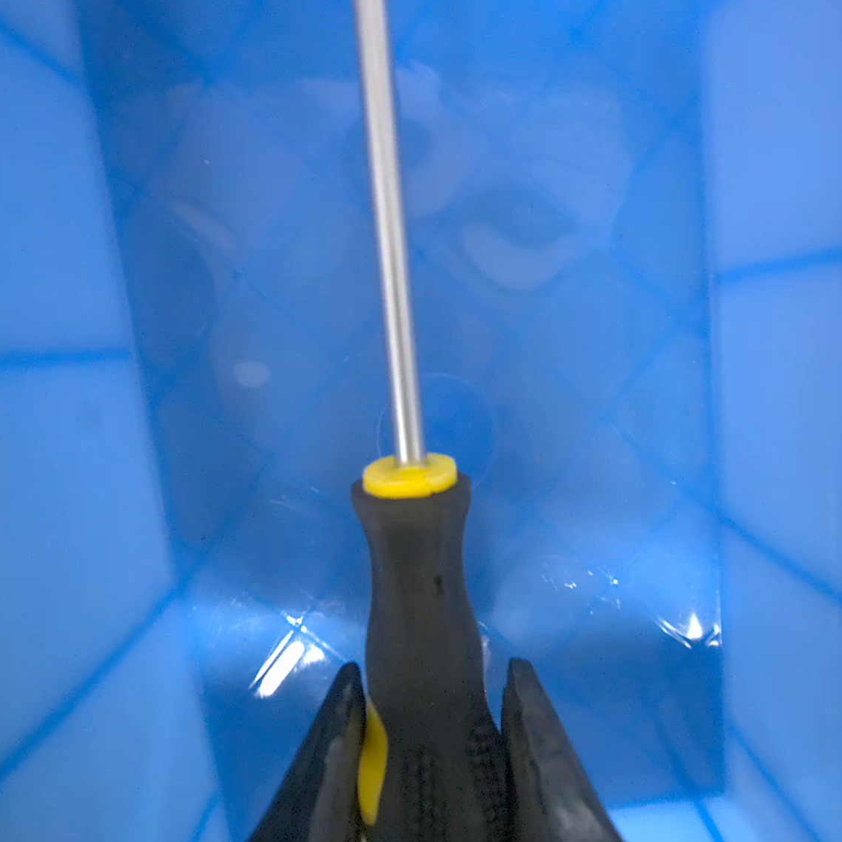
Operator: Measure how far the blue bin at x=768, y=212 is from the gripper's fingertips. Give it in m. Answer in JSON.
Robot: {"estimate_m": 0.101}
